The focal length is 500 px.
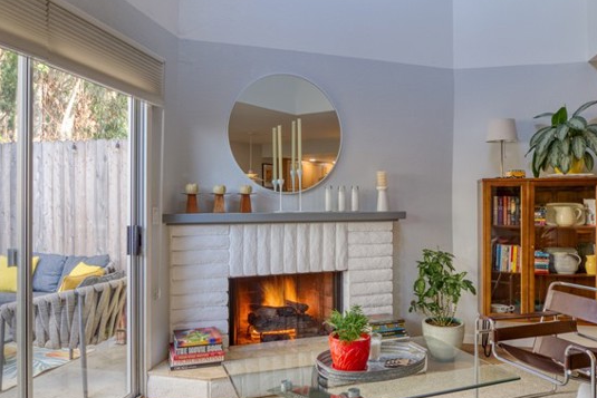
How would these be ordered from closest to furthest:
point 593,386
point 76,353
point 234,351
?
point 593,386 < point 76,353 < point 234,351

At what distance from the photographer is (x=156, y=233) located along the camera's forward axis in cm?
327

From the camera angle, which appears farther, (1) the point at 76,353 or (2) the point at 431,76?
(2) the point at 431,76

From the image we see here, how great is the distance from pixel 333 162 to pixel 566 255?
1.90m

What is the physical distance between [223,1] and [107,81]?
1.38m

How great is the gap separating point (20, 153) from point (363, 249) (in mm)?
2316

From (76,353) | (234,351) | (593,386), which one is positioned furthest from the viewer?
(234,351)

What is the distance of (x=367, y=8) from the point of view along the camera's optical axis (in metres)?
3.97

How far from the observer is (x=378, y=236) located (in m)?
3.81

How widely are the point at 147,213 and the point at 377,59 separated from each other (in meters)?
2.13

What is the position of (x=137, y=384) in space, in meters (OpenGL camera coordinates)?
(-0.94, -1.11, -3.17)

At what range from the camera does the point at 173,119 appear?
3.48m

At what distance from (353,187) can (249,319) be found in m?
1.25

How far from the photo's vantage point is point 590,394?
2080 mm

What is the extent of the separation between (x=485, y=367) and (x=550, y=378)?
351mm

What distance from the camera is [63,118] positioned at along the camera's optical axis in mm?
2596

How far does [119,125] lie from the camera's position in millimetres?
3032

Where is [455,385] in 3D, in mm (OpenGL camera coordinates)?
(664, -776, -2047)

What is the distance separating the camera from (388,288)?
383 cm

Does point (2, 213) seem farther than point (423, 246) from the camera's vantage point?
No

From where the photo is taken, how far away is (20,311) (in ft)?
7.48

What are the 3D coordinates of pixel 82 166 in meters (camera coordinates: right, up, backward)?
(-1.11, 0.17, -2.75)
